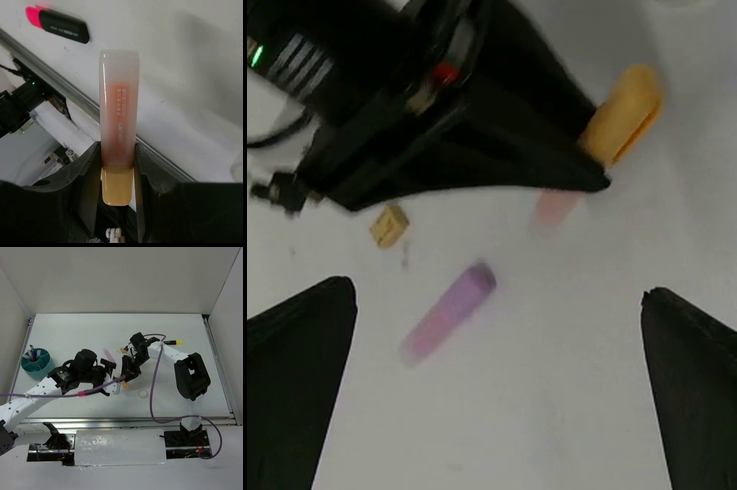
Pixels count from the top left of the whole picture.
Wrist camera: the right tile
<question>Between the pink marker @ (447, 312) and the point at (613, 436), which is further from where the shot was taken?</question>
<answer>The pink marker @ (447, 312).</answer>
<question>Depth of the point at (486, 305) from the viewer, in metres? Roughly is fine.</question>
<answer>0.41 metres.</answer>
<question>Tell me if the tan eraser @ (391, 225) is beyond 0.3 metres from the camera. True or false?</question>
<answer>True.</answer>
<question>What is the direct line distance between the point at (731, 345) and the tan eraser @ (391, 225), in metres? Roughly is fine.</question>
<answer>0.38 metres.</answer>
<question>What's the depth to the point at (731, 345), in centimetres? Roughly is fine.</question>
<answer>10 centimetres.</answer>
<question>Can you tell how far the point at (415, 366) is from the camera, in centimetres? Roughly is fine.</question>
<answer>47 centimetres.</answer>
